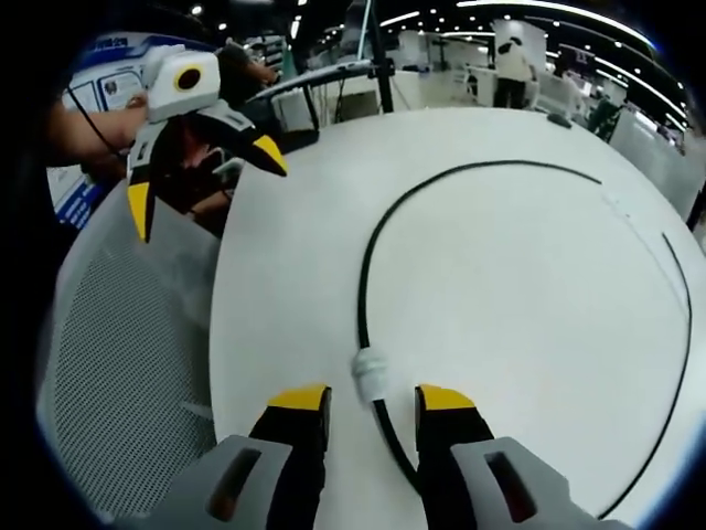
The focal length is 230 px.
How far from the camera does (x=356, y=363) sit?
0.140 meters

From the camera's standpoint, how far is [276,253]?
0.739 ft

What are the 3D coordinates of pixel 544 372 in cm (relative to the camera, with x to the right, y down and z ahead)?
(12.7, 6.9, 11.7)

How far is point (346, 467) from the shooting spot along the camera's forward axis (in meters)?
0.106

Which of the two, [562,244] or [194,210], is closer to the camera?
[562,244]

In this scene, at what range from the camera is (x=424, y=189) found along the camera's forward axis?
0.834ft

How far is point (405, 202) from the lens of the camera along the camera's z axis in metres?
0.242

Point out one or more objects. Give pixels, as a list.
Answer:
- black cable (361, 292)
- white cable gland (366, 377)

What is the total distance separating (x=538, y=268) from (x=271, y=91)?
1.863 ft

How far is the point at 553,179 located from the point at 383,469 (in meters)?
0.410

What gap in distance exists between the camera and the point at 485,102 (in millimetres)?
2667

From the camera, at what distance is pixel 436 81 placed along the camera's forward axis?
11.404ft

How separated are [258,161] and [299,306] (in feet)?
0.452

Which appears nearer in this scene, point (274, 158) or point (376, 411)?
point (376, 411)

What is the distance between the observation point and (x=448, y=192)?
0.804 ft

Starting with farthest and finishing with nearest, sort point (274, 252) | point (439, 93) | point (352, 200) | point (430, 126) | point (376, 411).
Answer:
1. point (439, 93)
2. point (430, 126)
3. point (352, 200)
4. point (274, 252)
5. point (376, 411)

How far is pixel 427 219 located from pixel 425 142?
0.206 m

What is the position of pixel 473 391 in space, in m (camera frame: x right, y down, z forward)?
(0.070, 0.074, 0.123)
